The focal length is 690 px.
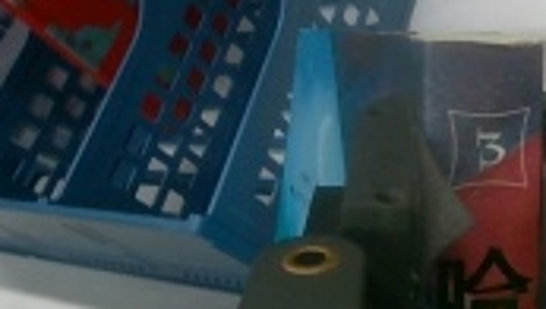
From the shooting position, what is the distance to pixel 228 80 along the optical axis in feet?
1.247

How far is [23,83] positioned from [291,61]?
166 mm

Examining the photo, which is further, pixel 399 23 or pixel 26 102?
pixel 26 102

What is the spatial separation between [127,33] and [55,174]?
89mm

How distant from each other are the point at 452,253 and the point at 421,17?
0.972ft

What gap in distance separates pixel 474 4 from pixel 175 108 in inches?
6.34

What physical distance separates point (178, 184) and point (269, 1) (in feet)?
0.394

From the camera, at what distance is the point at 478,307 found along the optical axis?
0.080 meters

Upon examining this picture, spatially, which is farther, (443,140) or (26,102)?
(26,102)

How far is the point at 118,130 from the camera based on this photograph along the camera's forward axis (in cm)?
32.4

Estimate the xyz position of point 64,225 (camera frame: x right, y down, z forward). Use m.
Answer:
(-0.083, 0.028, 0.306)

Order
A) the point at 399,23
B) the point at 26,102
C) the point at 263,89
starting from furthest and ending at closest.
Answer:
the point at 26,102
the point at 399,23
the point at 263,89

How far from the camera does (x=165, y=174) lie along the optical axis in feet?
1.150

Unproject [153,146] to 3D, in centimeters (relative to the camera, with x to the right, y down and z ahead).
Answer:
(-5.4, -0.5, 34.0)

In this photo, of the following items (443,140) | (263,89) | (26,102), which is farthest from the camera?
(26,102)

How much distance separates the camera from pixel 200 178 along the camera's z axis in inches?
14.45

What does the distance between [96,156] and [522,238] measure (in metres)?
0.255

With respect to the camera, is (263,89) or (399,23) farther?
(399,23)

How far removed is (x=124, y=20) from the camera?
366 mm

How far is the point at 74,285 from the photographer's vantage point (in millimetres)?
410

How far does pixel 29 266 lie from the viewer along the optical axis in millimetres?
436

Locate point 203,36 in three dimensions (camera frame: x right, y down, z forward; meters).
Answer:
(-0.034, -0.061, 0.361)

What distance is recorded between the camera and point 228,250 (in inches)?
10.30
